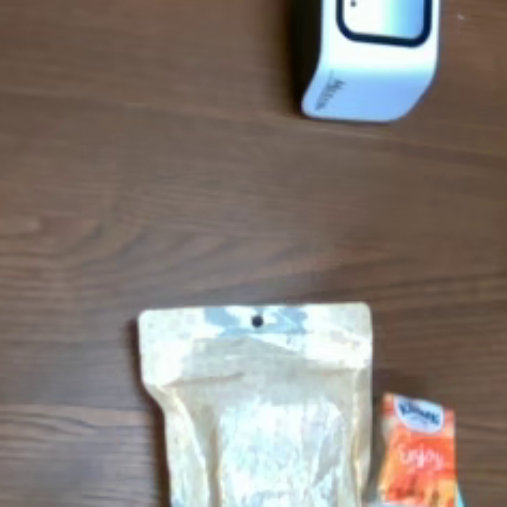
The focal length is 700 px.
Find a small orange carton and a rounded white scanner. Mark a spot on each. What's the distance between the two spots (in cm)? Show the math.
Small orange carton: pixel (416, 488), depth ≈ 43.6 cm
Rounded white scanner: pixel (369, 7), depth ≈ 46.7 cm
Offset across the image ≈ 32.0 cm
Depth offset = 46.7 − 43.6 = 3.1 cm
Total distance = √(offset across the image² + depth offset²) = √(32.0² + 3.1²) = 32.1 cm
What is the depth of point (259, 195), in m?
0.50
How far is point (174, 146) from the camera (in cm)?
48.9
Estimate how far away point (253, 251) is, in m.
0.49
